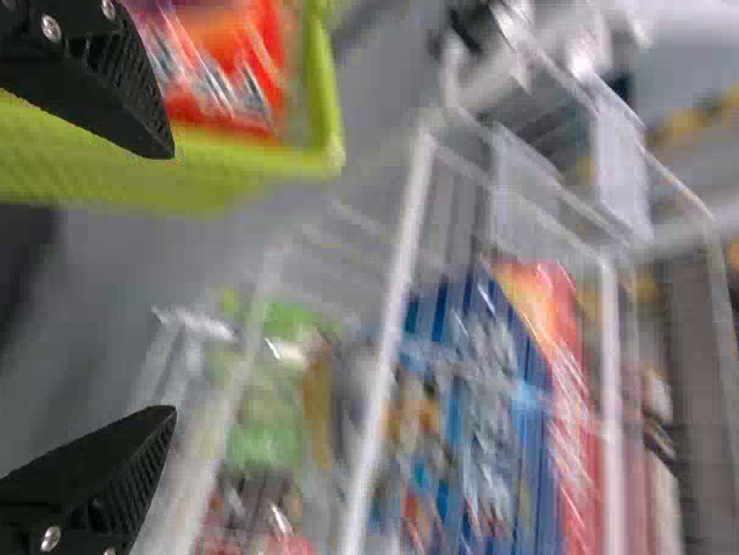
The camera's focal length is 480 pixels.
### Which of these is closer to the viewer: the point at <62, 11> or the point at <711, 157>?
the point at <62, 11>

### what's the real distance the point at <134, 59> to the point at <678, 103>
217.1 centimetres

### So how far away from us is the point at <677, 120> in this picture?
179.2 centimetres

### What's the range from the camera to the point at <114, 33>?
11.8 centimetres

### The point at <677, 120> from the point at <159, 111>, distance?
211.9 centimetres

